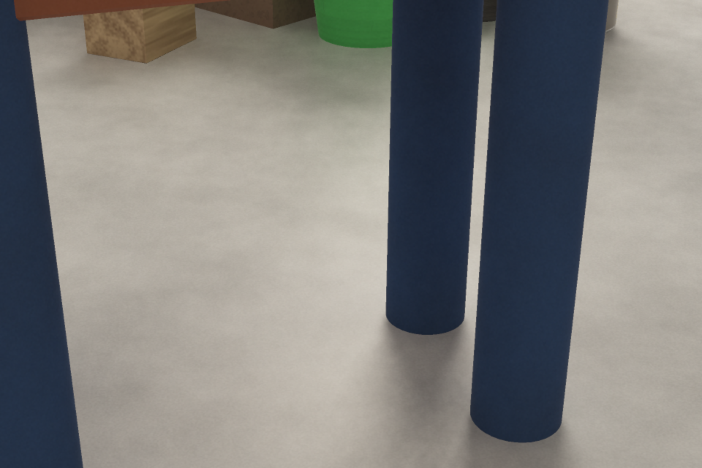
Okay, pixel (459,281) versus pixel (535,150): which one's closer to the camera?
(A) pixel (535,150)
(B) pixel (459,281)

(A) pixel (535,150)

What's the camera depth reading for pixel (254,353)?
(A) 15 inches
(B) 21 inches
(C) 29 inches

(A) 15 inches

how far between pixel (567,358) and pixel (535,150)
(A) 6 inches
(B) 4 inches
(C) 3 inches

(C) 3 inches

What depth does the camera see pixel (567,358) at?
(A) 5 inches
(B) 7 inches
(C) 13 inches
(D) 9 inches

(C) 13 inches

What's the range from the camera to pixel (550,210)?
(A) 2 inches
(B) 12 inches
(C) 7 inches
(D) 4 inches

(B) 12 inches

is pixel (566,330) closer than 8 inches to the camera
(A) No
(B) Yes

(A) No

